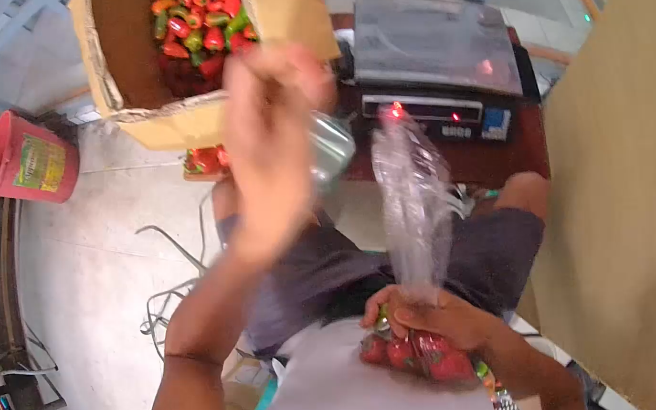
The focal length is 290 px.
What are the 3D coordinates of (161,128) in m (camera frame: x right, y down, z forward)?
(-0.263, -0.119, 0.400)

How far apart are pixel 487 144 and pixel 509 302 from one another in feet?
1.09

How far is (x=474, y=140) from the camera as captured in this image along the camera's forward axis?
1.831 ft

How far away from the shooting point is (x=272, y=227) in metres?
0.20

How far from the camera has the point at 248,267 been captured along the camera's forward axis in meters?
0.23

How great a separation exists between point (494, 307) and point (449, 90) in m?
0.40

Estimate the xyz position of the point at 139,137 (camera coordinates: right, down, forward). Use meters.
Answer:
(-0.320, -0.112, 0.416)

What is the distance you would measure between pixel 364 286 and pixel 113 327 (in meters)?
1.40

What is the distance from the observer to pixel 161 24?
51.3cm

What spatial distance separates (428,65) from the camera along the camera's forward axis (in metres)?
0.48

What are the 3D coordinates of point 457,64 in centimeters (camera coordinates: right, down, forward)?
(24.8, -26.0, 47.0)

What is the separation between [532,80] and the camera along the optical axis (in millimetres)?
551

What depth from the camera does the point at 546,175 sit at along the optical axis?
0.55m

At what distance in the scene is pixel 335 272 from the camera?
1.576 feet

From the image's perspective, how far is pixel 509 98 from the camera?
1.573 feet
